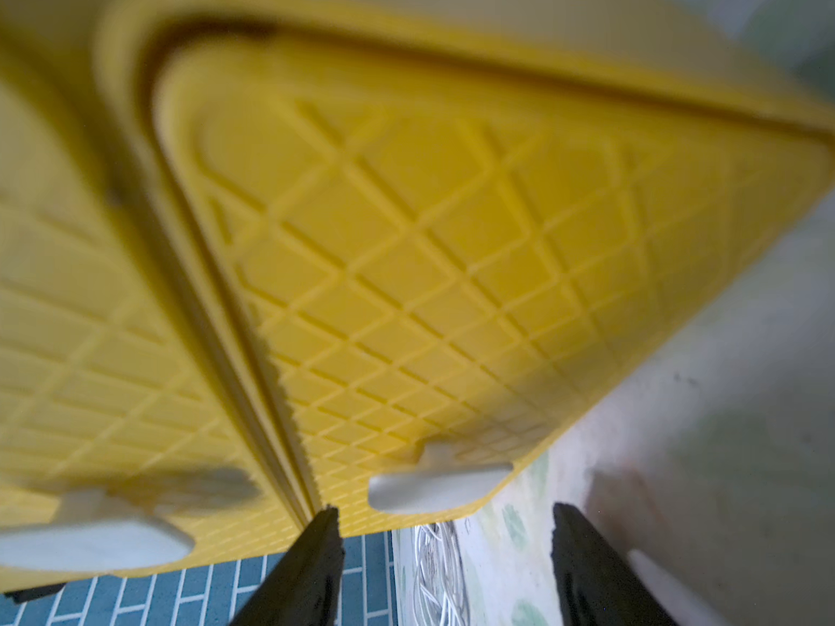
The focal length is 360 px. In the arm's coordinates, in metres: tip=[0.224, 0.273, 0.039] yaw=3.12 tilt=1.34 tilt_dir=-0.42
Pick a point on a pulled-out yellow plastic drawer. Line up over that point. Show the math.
Pulled-out yellow plastic drawer: pixel (64, 391)
Going straight down, the gripper lands at: (556, 504)
Error right in the picture: about 0.021 m (measured parallel to the ground, though from here the point appears left of the landing spot)
Error up in the picture: about 0.041 m
Picture right, in the arm's axes = (cos(yaw), sin(yaw)) = (cos(3.12), sin(3.12)) = (-1.000, 0.022)
Picture up, in the arm's axes = (-sin(yaw), cos(yaw)) = (-0.022, -1.000)
Move = error right * picture right + error up * picture up = 0.021 * (-1.000, 0.022) + 0.041 * (-0.022, -1.000) = (-0.022, -0.041) m
Target = tip + move = (0.224, 0.273) + (-0.022, -0.041) = (0.202, 0.232) m
Length of the move = sqrt((-0.022)^2 + (-0.041)^2) = 0.047 m
Lined up before the move (within 0.02 m)? 0.047 >= 0.02, so no
